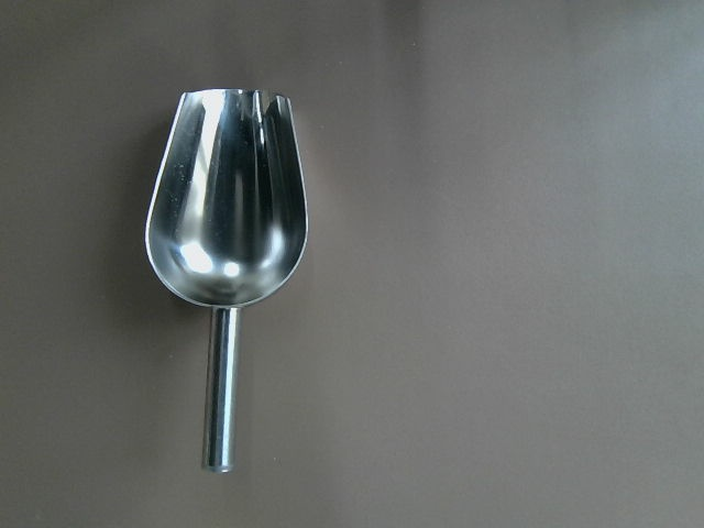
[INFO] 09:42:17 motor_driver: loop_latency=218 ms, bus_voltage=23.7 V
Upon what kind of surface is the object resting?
A plain, smooth, brownish-grey surface

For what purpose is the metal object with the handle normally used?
Scooping dry goods or ice

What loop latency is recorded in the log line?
The recorded loop latency is 218 ms.

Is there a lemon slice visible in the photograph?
No, there is not.

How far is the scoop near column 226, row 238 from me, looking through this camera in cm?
Approximately 31.9 cm.

